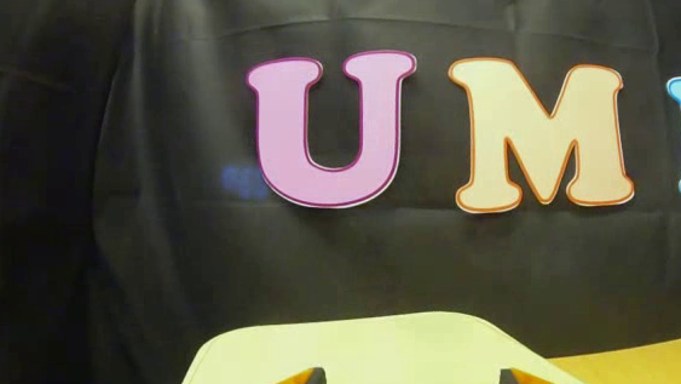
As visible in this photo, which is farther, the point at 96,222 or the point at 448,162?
the point at 96,222

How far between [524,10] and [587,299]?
0.626 meters

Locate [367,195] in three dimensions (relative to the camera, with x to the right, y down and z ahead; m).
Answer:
(0.043, 0.007, 0.636)

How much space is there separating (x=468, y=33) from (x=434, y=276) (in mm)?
485

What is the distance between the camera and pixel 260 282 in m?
0.695

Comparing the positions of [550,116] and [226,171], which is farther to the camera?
[226,171]

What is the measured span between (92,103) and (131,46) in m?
0.167

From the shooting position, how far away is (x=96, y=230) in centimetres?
74.6

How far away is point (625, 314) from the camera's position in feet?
1.873

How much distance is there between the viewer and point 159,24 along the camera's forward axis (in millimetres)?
703

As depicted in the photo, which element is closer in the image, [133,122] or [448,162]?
[448,162]

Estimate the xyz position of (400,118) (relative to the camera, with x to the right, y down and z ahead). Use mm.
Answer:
(97, -139, 622)

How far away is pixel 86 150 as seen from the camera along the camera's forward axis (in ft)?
2.221

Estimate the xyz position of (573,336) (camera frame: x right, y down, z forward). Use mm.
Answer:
(437, 316, 595)

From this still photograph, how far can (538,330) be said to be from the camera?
1.993 ft

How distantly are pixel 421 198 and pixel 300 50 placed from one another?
1.186 ft

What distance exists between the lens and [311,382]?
0.450 ft

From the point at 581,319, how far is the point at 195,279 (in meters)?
0.759

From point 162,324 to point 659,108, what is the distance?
44.87 inches

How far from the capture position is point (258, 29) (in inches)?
25.84

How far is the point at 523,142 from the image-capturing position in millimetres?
588
